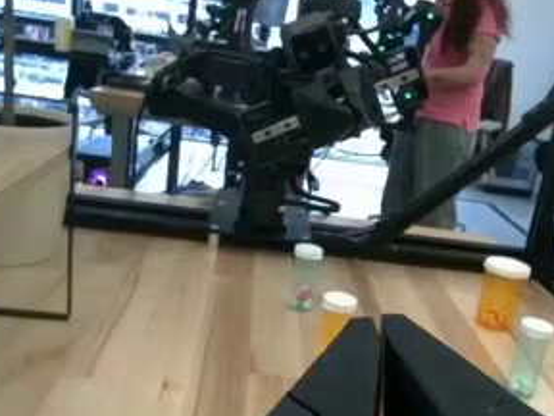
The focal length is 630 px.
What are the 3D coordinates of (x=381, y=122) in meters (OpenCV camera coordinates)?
(0.100, -0.081, 0.591)

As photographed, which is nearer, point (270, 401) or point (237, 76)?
point (270, 401)

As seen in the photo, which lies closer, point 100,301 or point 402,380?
point 402,380

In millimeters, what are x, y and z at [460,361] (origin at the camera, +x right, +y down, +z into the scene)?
(25, 21, 83)

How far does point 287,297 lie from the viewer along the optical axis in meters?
0.633

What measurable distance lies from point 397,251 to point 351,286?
0.120 m

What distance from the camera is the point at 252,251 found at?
74.9 centimetres

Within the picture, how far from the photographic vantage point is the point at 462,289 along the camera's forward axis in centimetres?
71.5

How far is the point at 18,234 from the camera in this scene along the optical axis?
61.1 centimetres

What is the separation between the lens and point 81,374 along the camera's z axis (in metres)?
0.451

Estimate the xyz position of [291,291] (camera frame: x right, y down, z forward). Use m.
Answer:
(0.016, 0.085, 0.633)

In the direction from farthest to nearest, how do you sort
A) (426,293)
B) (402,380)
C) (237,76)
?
(237,76) → (426,293) → (402,380)

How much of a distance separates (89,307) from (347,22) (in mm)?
380

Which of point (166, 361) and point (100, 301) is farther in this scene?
point (100, 301)

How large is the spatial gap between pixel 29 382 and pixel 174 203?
445 mm

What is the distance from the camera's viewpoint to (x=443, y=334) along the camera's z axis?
1.939ft

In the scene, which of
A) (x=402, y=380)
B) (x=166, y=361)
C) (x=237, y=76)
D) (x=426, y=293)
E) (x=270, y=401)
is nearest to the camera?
(x=402, y=380)

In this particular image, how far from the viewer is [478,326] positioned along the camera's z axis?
0.621m

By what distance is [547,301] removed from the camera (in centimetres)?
71.5

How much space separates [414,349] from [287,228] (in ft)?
2.274

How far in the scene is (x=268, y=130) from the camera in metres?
0.674

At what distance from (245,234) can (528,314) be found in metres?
0.338

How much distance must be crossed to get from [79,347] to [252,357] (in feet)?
0.441
